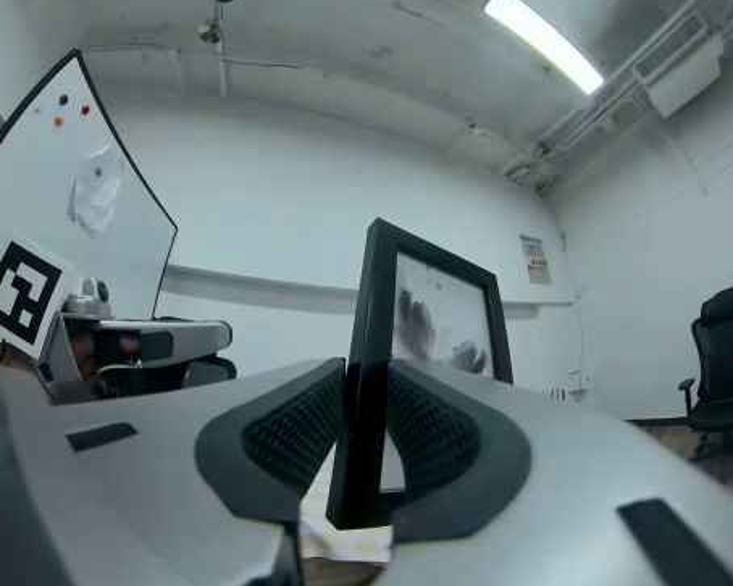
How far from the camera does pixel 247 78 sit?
1407 millimetres

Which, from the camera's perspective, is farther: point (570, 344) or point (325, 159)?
point (570, 344)

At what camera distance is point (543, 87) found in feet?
4.747

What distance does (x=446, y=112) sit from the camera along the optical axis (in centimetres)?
168.1

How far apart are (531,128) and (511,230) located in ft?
3.902

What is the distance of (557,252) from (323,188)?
2728mm

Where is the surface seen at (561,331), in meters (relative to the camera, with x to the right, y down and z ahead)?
(2.062, 0.498, 2.220)

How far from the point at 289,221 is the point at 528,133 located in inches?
105.34

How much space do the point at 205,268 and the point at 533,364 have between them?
9.213 feet

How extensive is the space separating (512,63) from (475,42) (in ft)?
1.354

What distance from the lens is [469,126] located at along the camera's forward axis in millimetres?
1710

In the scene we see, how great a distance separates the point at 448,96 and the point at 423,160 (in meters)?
0.676

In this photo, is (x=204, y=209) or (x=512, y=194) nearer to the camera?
(x=204, y=209)

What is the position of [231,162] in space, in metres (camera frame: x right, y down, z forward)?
(-0.991, -0.905, 1.459)

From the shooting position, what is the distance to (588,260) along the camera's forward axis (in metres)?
2.164

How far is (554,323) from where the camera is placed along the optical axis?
2.226 meters

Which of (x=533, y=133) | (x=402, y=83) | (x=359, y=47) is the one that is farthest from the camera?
(x=533, y=133)

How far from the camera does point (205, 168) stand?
1.390 m

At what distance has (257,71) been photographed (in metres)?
1.363

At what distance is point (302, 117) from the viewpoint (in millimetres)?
1730

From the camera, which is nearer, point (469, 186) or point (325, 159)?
point (325, 159)

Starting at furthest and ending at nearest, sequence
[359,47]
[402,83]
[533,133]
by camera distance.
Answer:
[533,133] > [402,83] > [359,47]

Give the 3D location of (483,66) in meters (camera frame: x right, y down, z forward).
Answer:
(1.020, -1.887, 1.388)
